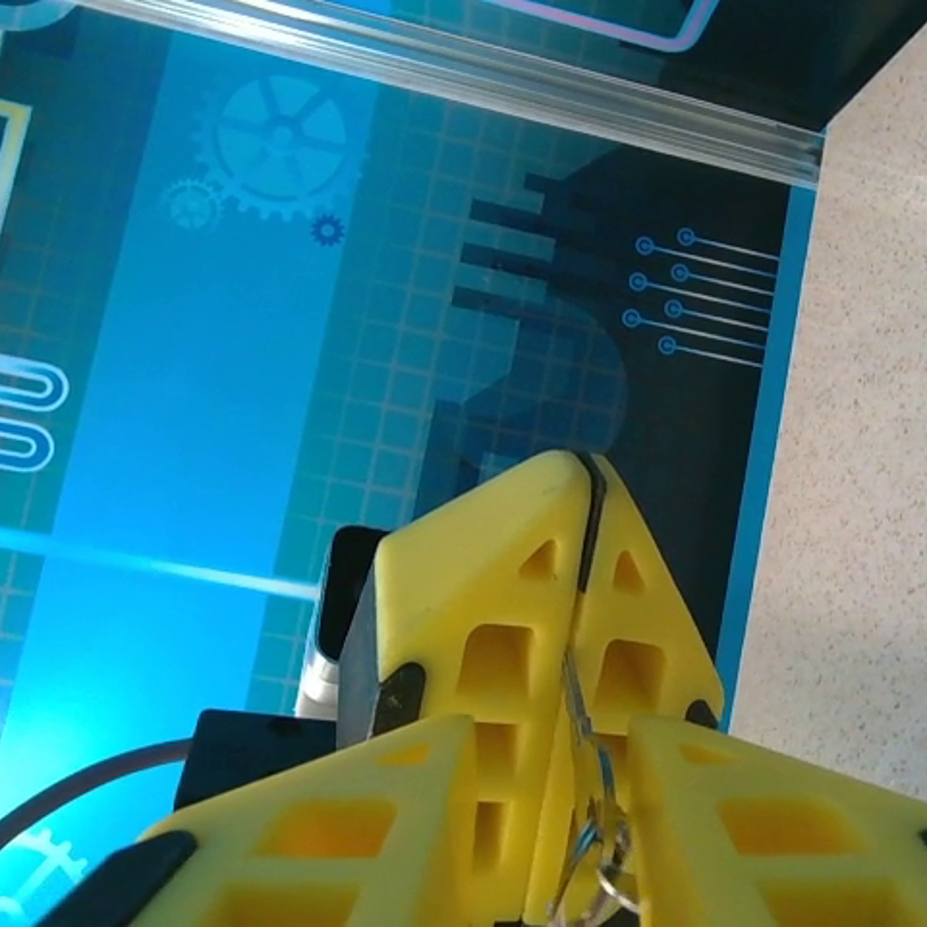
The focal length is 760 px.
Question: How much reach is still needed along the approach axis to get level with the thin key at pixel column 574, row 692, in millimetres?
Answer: Estimated 11 millimetres.

